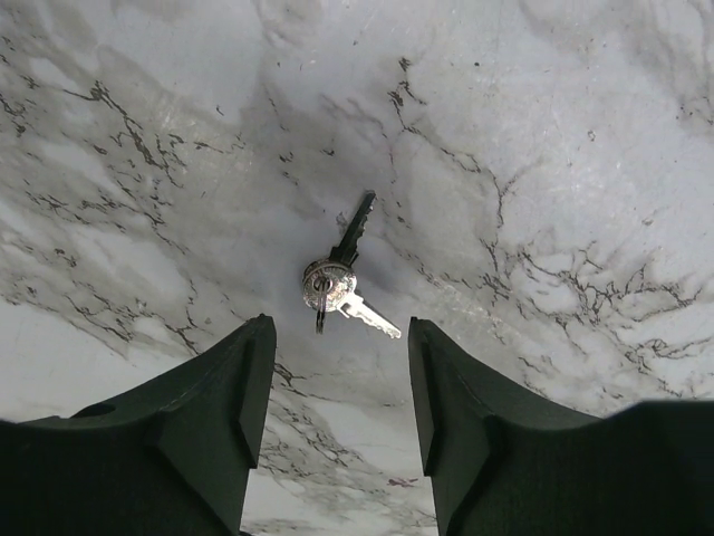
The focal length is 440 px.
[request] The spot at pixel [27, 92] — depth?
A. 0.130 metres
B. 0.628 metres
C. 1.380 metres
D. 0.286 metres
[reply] A.
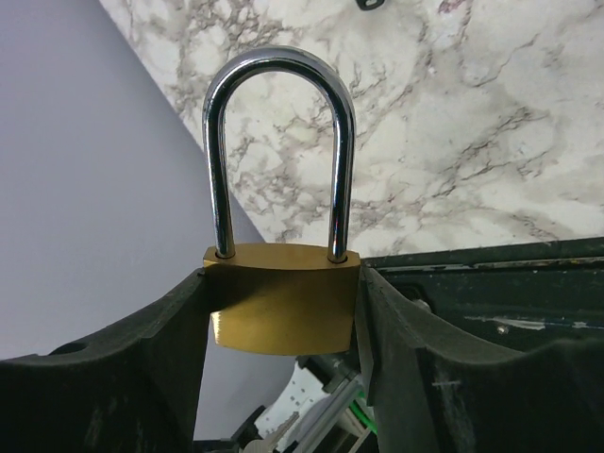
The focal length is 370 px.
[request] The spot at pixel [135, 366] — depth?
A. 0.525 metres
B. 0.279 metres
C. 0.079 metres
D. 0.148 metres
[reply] C.
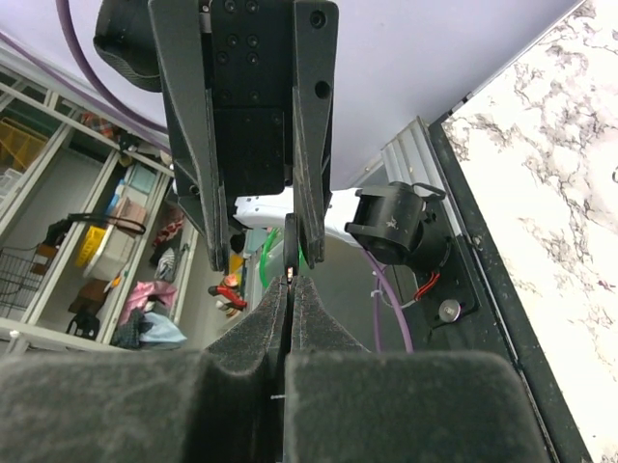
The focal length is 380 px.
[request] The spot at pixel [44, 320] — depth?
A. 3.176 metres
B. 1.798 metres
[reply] B.
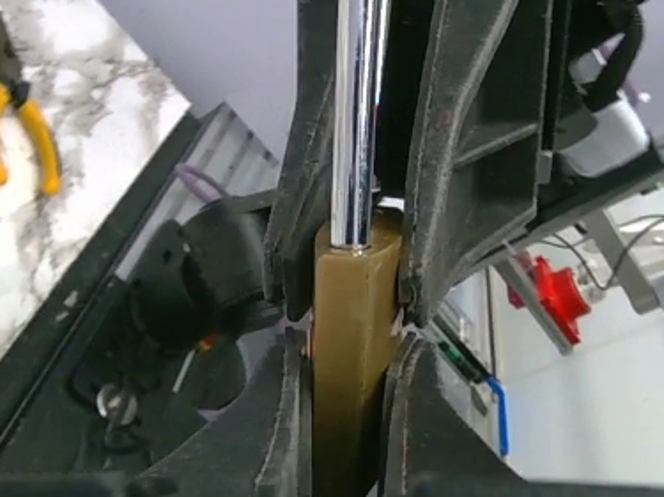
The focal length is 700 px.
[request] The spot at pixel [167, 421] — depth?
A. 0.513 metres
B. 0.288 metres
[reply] A.
